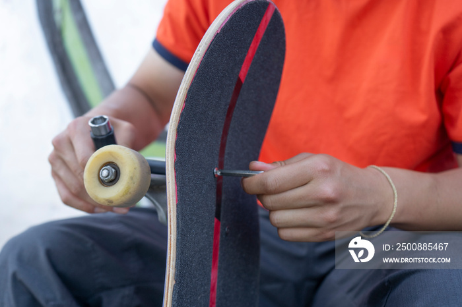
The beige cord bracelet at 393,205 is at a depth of 18.2 in.
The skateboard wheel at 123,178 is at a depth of 13.4 in.
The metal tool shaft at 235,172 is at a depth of 16.2 in.
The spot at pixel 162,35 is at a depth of 25.7 in.
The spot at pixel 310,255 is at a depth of 22.9 in.
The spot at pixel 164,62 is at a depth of 25.8 in.
